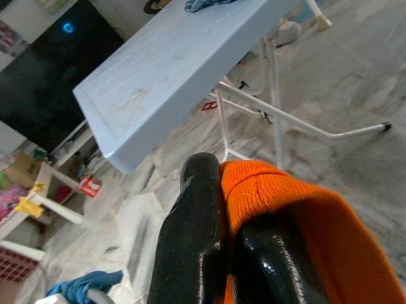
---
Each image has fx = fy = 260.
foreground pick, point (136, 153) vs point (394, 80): point (136, 153)
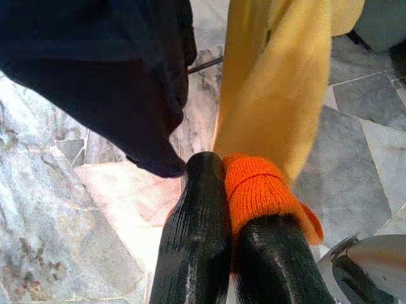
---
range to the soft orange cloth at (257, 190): 6.3 centimeters
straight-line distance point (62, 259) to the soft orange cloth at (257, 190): 82.0 centimeters
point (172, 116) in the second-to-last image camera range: 40.4 centimeters
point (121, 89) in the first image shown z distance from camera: 58.7 centimeters
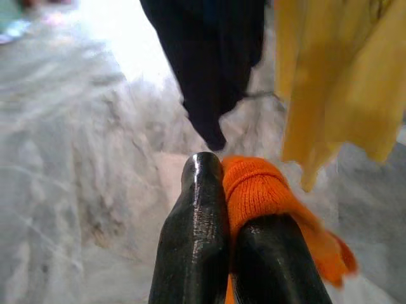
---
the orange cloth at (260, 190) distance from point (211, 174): 1.5 centimeters
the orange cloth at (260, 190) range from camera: 6.3 centimeters
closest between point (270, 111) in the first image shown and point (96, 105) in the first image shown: point (96, 105) in the first image shown
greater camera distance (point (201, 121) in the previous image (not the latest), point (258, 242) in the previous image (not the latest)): point (201, 121) in the previous image (not the latest)
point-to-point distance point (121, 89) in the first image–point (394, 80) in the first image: 106.4 centimeters
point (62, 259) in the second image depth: 71.4 centimeters
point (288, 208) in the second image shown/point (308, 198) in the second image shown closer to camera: point (288, 208) in the second image shown
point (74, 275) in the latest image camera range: 77.7 centimeters
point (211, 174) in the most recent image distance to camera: 7.1 centimeters
